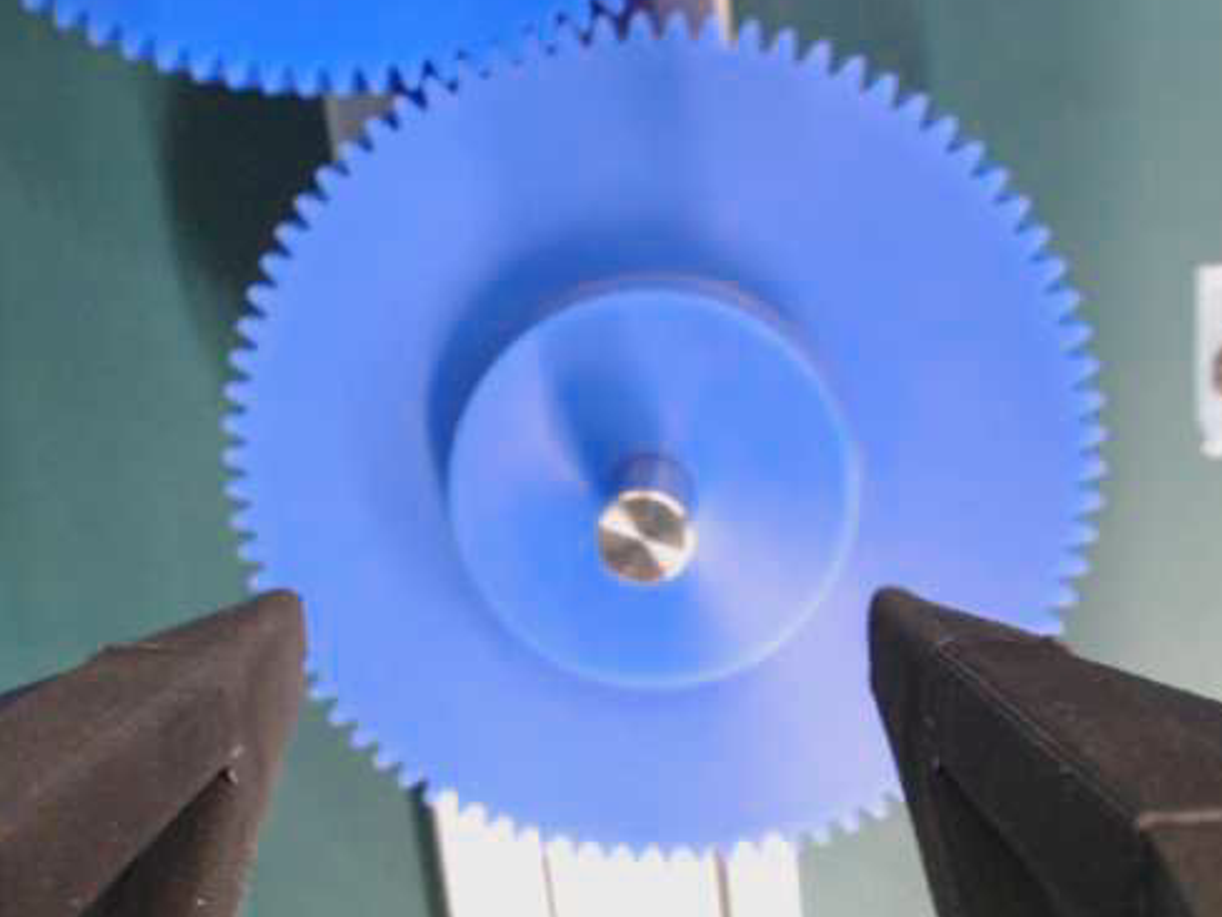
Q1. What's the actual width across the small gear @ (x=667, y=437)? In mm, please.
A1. 57 mm

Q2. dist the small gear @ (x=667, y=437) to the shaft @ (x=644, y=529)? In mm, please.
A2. 20 mm

